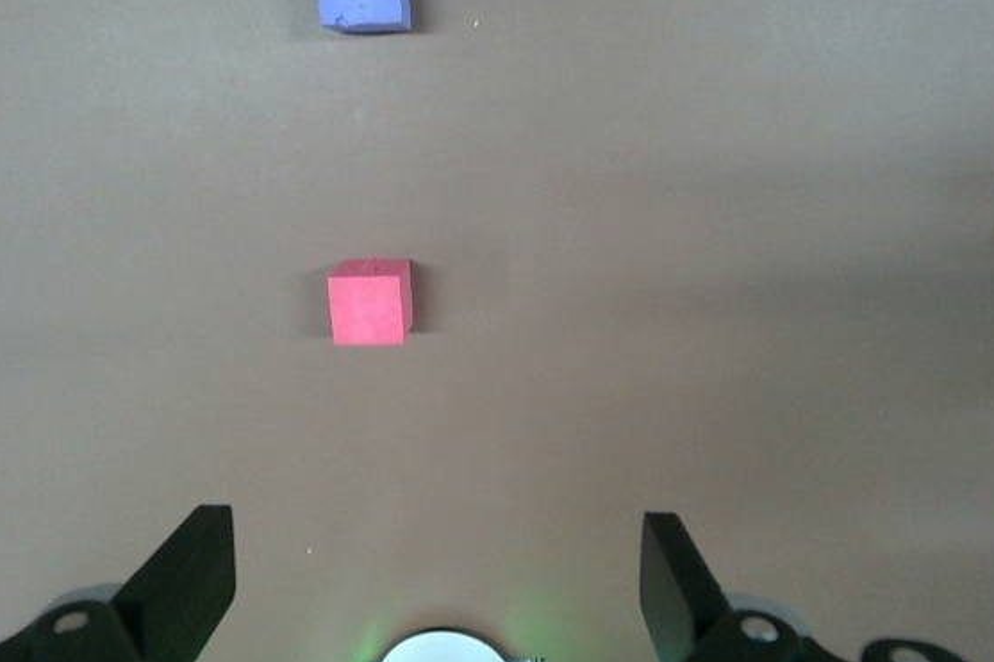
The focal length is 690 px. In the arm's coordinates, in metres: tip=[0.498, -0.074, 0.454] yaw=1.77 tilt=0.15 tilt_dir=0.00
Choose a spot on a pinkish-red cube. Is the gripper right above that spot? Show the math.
Pinkish-red cube: at (372, 300)
Spot straight below the gripper: (485, 240)
Gap right in the picture ~ -0.092 m
Gap up in the picture ~ -0.038 m
Picture right, in the arm's axes = (cos(yaw), sin(yaw)) = (cos(1.77), sin(1.77)) = (-0.198, 0.980)
Picture up, in the arm's axes = (-sin(yaw), cos(yaw)) = (-0.980, -0.198)
Move = gap right * picture right + gap up * picture up = -0.092 * (-0.198, 0.980) + (-0.038) * (-0.980, -0.198) = (0.055, -0.083) m
Target = tip + move = (0.498, -0.074) + (0.055, -0.083) = (0.553, -0.157) m
Length of the move = sqrt(0.055**2 + (-0.083)**2) = 0.100 m
Lined up (within 0.02 m)? 0.100 >= 0.02, so no
